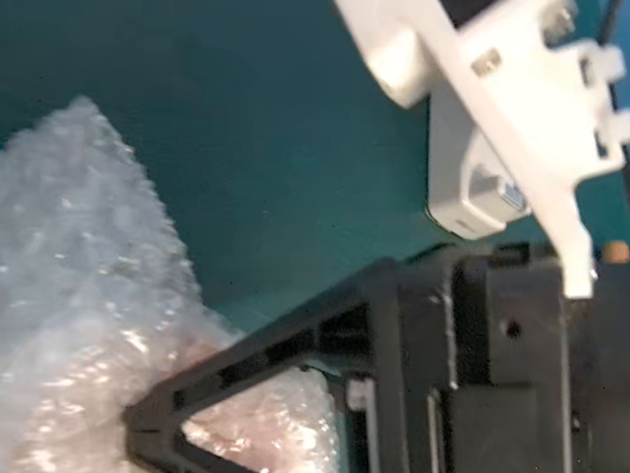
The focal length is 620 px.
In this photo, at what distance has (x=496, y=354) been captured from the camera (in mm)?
110

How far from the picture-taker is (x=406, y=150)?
1.128ft

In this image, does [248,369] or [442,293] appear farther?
[248,369]

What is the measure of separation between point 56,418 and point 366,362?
6.5 centimetres

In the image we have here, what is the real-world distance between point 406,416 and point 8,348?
0.265ft

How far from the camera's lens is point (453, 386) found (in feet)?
0.366

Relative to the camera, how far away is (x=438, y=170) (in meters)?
0.348

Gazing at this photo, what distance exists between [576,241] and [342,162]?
0.186 metres

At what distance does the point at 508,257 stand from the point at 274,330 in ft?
0.163

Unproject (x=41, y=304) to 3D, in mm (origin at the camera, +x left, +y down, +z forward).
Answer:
(57, 14, 134)

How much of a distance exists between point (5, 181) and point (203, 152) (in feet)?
0.357

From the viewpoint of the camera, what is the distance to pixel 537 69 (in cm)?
13.0

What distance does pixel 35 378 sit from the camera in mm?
128

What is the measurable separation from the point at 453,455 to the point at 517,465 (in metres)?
0.011

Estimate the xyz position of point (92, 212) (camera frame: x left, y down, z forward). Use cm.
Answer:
(5.1, -0.5, 14.8)

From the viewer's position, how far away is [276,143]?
0.922 ft

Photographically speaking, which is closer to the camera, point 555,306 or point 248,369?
point 555,306

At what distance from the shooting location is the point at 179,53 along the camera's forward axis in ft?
0.831

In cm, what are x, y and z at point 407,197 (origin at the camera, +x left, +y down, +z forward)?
(-5.2, -1.9, 34.1)

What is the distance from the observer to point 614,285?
0.135 m
